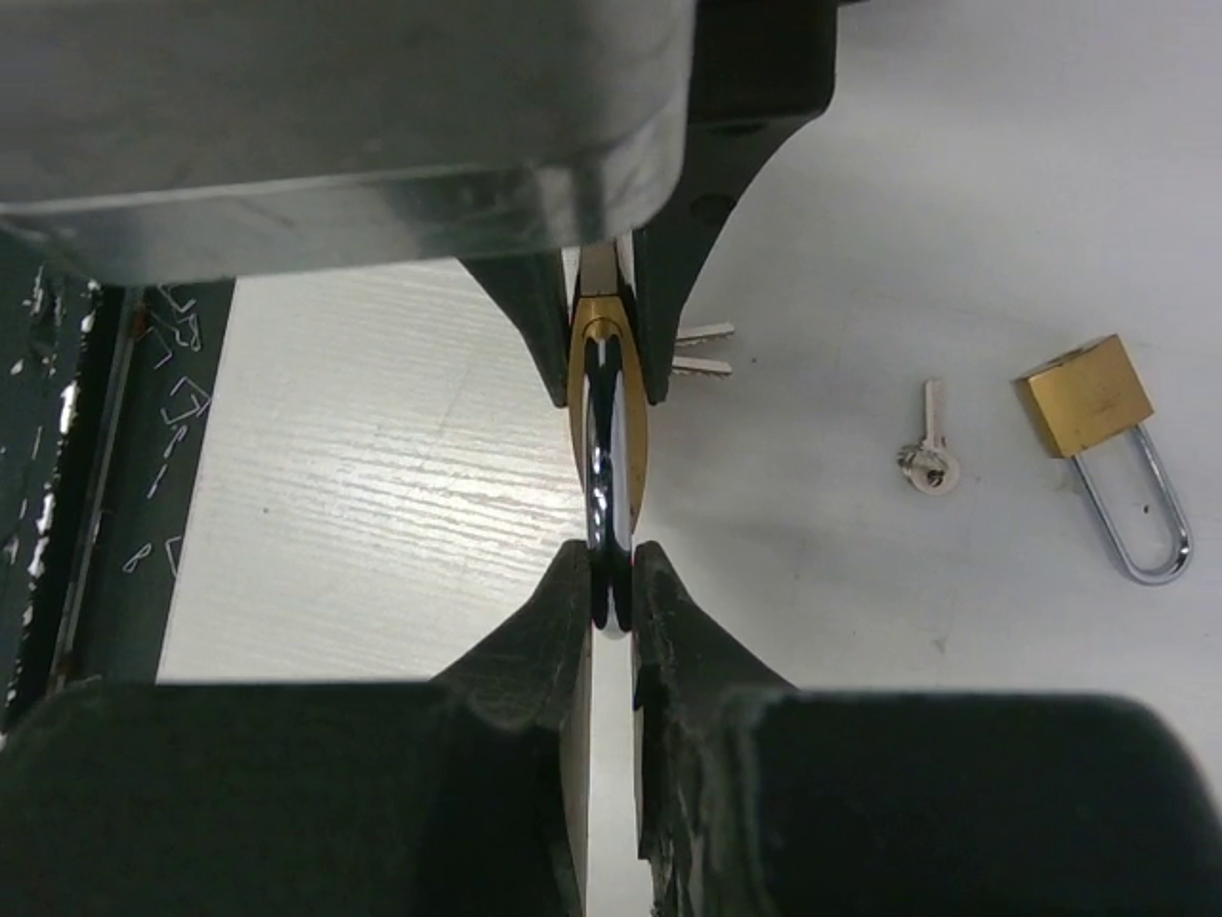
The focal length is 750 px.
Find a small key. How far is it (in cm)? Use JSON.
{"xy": [927, 463], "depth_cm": 22.0}
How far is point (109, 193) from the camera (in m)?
0.039
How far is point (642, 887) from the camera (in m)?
0.073
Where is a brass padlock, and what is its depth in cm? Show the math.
Location: (1083, 400)
Edge pixels: (1063, 354), (1175, 578)
Size in pixels = √((1175 − 1063)² + (578 − 354)²) = 250 px
Real size ≈ 7.5 cm
Distance = focal length × real size ÷ size in pixels = 750 × 7.5 ÷ 250 = 22.5 cm
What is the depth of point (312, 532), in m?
0.234
